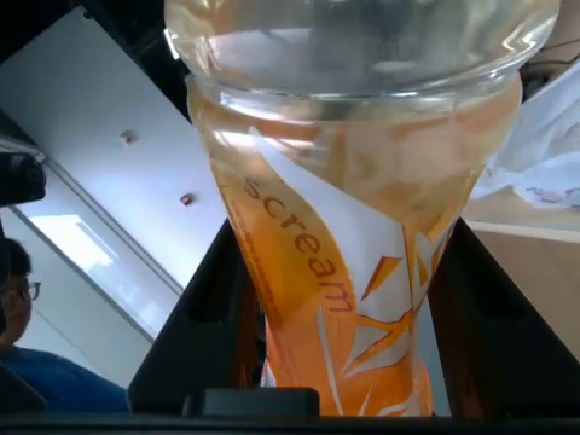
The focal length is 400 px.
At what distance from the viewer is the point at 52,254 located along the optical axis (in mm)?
2671

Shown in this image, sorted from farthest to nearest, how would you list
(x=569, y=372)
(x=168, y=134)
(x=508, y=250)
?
(x=168, y=134) → (x=508, y=250) → (x=569, y=372)

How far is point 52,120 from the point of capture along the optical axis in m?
4.007

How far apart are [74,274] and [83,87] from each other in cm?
224.2

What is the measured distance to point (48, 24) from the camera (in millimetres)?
3989

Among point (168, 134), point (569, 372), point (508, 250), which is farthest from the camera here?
point (168, 134)

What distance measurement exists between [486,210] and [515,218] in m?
0.086

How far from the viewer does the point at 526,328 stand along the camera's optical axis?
0.074 meters

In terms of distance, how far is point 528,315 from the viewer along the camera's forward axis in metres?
0.077

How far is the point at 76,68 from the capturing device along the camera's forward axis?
4.028 metres

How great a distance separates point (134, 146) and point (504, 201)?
3979 millimetres

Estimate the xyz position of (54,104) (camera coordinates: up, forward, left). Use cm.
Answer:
(111.7, 400.9, 231.2)

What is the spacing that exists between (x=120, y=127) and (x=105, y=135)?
6.45 inches

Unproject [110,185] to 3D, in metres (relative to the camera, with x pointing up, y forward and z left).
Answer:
(0.303, 3.852, 1.699)

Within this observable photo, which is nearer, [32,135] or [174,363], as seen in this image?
[174,363]

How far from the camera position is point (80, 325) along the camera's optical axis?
248.4 cm

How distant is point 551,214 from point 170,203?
3.765 metres

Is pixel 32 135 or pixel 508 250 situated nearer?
pixel 508 250

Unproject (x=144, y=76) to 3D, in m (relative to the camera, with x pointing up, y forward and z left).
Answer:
(1.409, 4.021, 1.446)

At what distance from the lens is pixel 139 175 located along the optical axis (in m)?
3.969

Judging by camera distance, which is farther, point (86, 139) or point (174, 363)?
point (86, 139)

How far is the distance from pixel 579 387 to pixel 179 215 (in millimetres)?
3992

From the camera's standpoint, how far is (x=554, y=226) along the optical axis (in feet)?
1.528
